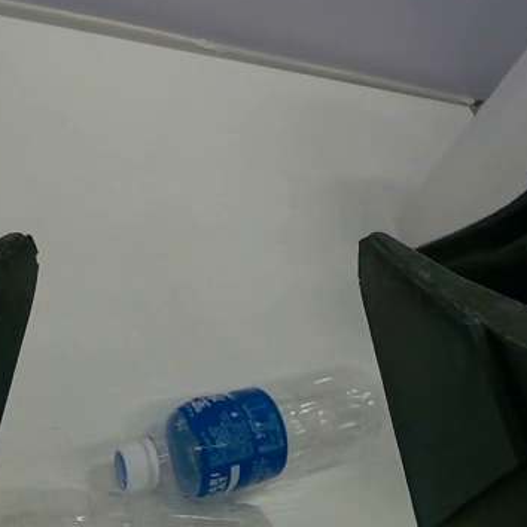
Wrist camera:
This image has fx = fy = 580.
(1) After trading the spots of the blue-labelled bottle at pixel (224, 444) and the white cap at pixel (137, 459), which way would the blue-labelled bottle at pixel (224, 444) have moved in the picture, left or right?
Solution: left
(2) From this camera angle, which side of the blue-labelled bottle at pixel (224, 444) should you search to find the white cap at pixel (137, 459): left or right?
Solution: left
